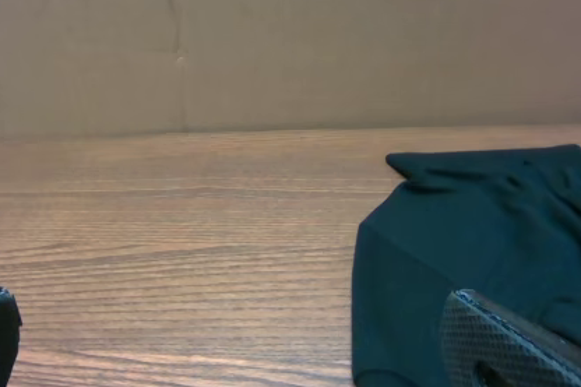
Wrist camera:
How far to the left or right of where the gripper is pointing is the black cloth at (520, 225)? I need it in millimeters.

right: 252 millimeters

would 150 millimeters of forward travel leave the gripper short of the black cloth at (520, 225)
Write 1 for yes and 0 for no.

1

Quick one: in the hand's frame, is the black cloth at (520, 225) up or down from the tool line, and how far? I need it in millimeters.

down: 154 millimeters

